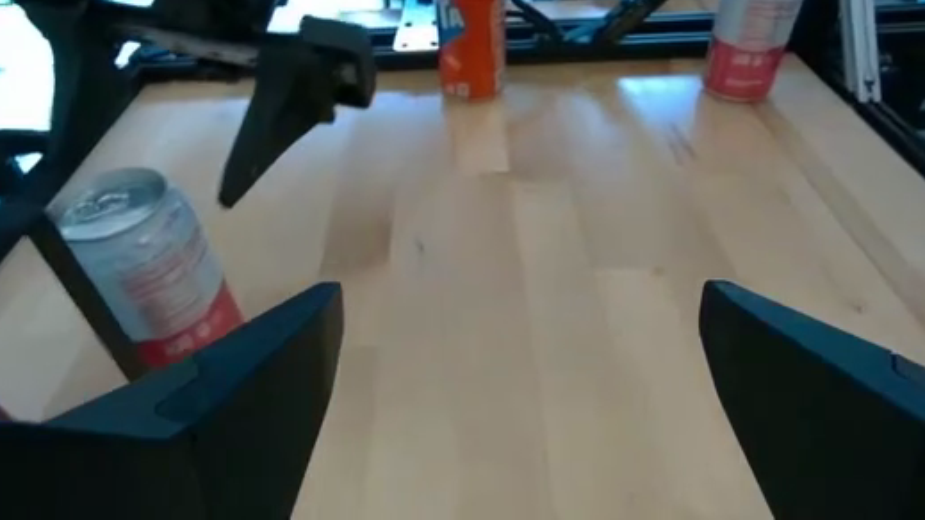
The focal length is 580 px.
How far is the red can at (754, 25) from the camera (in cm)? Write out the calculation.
Real span ≈ 6.3 cm
Edge pixels: (717, 13), (788, 37)
Span in the image = √((788 - 717)² + (37 - 13)²) = 75 px
Depth = focal length · real span / span in the image = 580 · 6.3 / 75 = 48.7 cm
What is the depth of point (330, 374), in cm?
10.0
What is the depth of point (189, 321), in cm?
29.8
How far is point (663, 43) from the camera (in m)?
0.610
